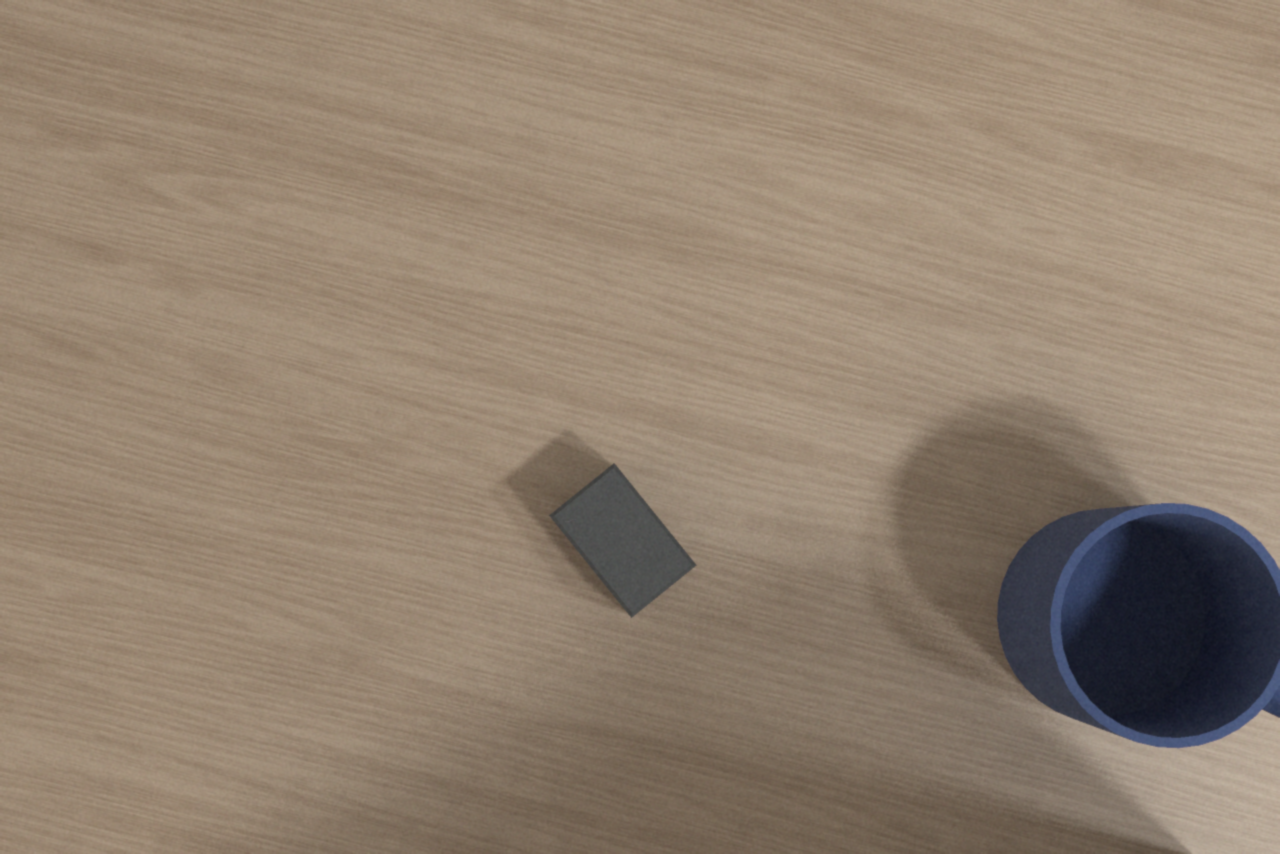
What's the camera's distance to the surface at [1276, 648]? (Unit: cm) Return JSON. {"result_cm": 63.8}
Estimate the true distance between the surface at [1155, 627] and the block seen at [622, 540]. (Unit: cm) Return JSON. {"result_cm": 18.4}
Estimate the camera's range to the block seen at [622, 540]. (Unit: cm) Return JSON. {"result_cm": 69.0}
